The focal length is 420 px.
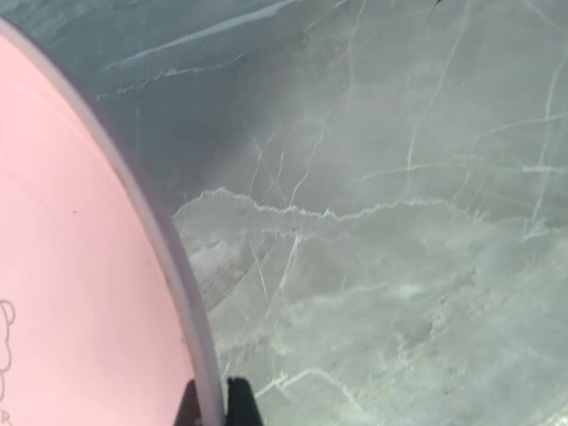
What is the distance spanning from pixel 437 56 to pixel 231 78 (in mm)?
107

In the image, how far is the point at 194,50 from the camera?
239 mm

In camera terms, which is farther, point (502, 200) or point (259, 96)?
point (259, 96)

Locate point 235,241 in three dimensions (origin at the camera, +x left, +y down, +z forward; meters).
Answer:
(0.030, 0.015, 0.245)

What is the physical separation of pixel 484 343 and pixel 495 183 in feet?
0.231

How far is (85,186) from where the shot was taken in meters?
0.103

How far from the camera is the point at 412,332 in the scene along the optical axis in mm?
228

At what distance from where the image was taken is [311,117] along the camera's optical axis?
22.8 centimetres

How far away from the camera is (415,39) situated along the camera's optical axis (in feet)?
0.697

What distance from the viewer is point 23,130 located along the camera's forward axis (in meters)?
0.103

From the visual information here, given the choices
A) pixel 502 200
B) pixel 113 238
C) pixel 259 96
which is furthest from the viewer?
pixel 259 96

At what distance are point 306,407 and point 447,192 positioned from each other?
130 mm

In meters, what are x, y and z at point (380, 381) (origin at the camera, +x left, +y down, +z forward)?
(-0.046, 0.079, 0.234)

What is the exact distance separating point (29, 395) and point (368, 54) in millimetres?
201

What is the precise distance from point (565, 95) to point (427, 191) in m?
0.069

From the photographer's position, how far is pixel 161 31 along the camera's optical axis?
0.243 metres

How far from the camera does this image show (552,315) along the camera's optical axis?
21.3 cm

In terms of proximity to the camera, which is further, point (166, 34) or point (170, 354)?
point (166, 34)

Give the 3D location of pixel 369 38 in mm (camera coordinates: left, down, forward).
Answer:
(-43, -85, 217)

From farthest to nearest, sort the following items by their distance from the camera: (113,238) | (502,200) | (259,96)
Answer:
(259,96)
(502,200)
(113,238)

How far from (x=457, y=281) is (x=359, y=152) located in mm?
73

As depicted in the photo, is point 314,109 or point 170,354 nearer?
point 170,354

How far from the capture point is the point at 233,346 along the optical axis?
25.1 centimetres
